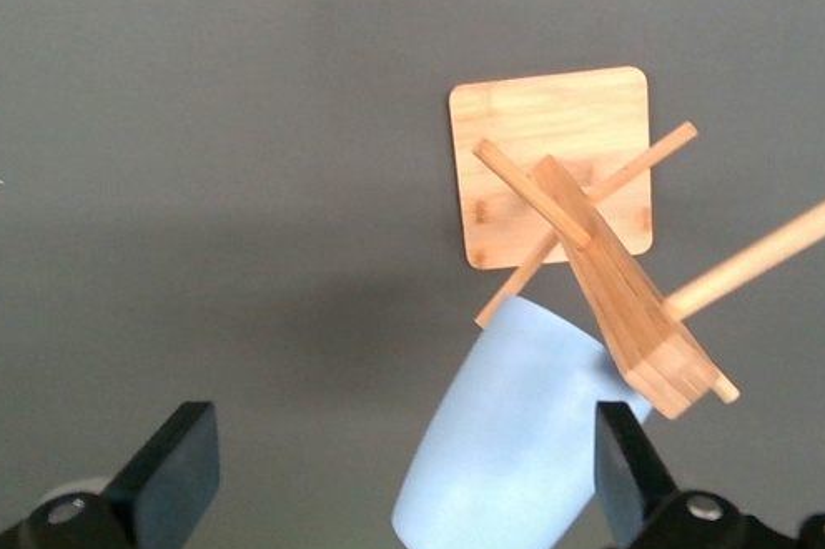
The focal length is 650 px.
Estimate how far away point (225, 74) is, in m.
0.54
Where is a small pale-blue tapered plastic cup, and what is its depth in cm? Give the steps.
Location: (499, 481)
Opposite edges: (441, 406), (584, 505)
Size in pixels = √((584 - 441)² + (505 - 406)²) = 174 px
Real size ≈ 6.7 cm
Depth = focal length × real size / size in pixels = 650 × 6.7 / 174 = 25.0 cm
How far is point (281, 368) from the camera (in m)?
0.61
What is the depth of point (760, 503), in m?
0.63
